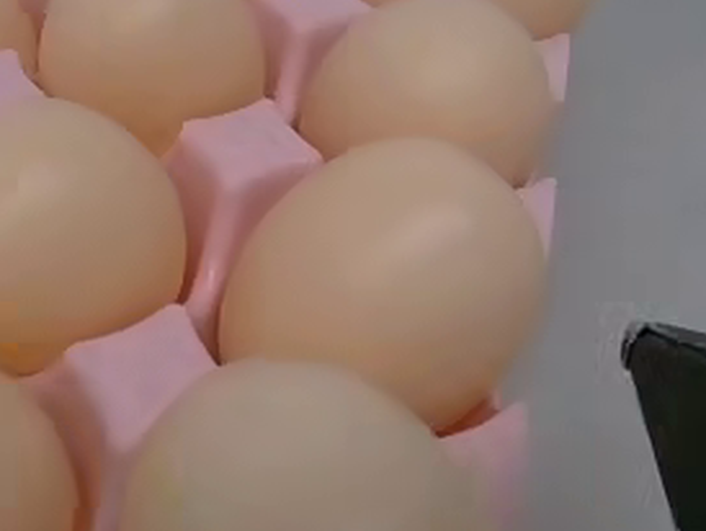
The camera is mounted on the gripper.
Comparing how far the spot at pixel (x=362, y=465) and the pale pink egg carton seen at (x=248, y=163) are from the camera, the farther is the pale pink egg carton seen at (x=248, y=163).
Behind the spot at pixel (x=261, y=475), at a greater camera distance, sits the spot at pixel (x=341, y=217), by 4.0 centimeters.
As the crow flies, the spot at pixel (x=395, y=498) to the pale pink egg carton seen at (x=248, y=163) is 7.1 centimeters.
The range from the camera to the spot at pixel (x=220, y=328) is 13.2 centimeters.
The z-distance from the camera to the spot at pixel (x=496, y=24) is 15.9 centimeters.
